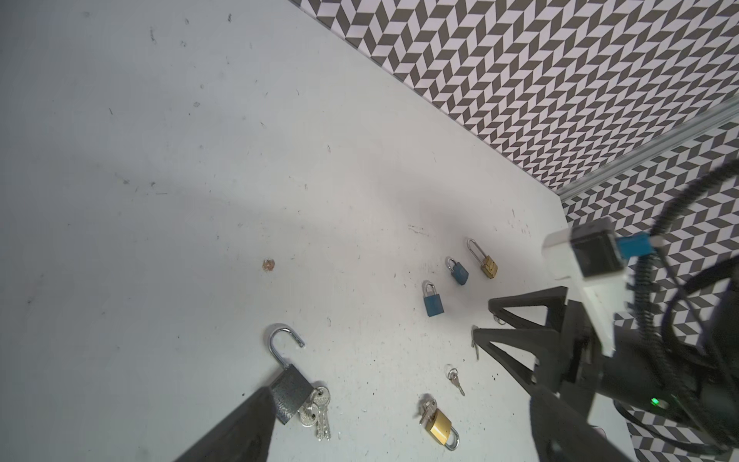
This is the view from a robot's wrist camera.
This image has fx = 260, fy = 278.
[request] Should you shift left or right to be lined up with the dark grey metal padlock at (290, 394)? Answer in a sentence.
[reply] The lateral correction needed for the dark grey metal padlock at (290, 394) is to the left.
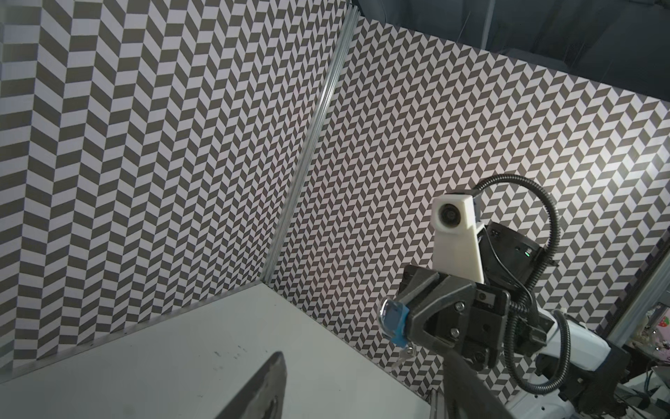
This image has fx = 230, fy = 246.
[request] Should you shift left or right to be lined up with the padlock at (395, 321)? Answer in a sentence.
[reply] The lateral correction needed for the padlock at (395, 321) is to the right.
